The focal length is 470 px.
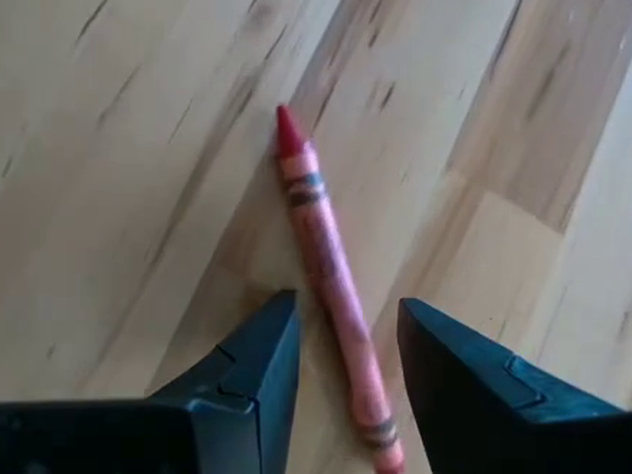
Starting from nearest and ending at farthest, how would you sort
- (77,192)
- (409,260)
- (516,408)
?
1. (516,408)
2. (77,192)
3. (409,260)

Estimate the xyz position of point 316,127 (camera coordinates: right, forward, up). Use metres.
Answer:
(0.000, 0.104, 0.024)

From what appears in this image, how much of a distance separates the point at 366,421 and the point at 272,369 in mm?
45

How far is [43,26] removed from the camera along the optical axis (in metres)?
0.09

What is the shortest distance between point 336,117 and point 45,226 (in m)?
0.06

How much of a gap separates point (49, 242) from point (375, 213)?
6.8 centimetres

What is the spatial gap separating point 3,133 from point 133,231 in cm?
3.0

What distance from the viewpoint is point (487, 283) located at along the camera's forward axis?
4.61 inches

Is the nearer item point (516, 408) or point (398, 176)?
point (516, 408)

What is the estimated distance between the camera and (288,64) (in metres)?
0.10

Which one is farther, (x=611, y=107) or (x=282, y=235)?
(x=611, y=107)

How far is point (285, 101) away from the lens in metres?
0.10

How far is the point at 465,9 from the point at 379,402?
97 mm

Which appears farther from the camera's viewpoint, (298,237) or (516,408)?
(298,237)

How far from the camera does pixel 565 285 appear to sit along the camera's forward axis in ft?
0.41

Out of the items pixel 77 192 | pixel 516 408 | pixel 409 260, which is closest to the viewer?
pixel 516 408

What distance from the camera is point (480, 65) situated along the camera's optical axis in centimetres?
11.6

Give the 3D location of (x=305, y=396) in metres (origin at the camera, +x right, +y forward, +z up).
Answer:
(-0.002, 0.104, -0.036)

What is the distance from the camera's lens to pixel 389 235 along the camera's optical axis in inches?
4.31

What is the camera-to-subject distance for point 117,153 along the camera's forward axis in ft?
0.30

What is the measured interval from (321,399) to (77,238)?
0.203 feet

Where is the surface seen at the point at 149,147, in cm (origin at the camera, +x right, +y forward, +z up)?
(-3.4, 9.5, 1.8)

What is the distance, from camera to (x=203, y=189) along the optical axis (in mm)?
98
